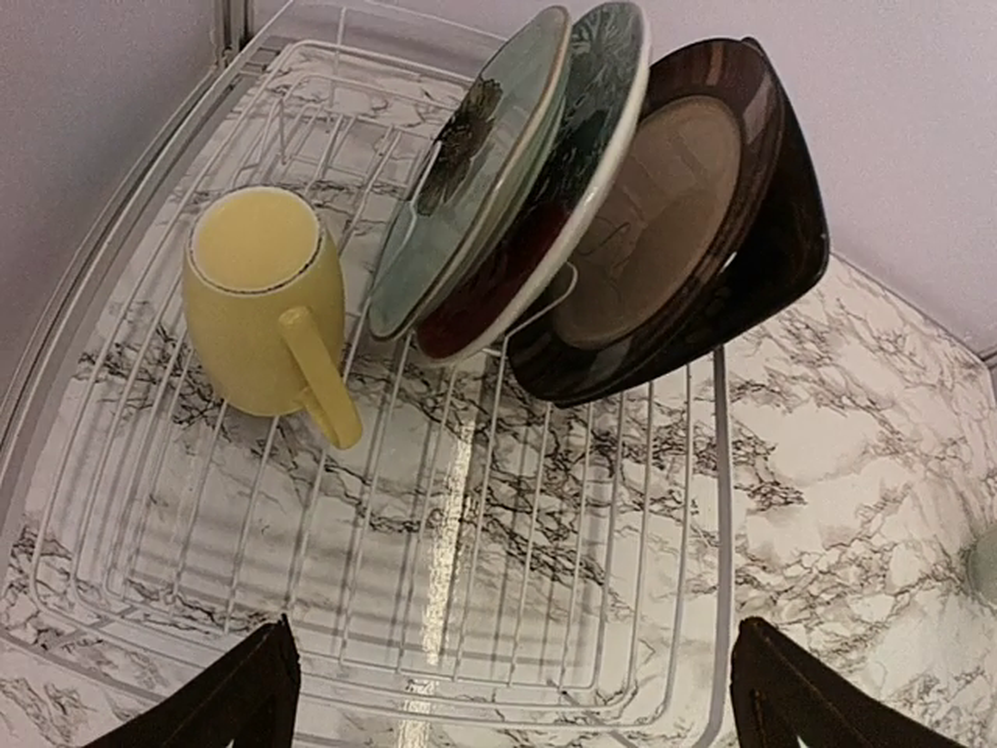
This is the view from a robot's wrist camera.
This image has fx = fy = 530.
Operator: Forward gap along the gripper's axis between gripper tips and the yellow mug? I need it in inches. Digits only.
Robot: 4.5
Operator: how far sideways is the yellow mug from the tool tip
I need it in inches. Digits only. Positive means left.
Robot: +3.6
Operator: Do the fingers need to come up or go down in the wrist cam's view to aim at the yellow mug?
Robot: up
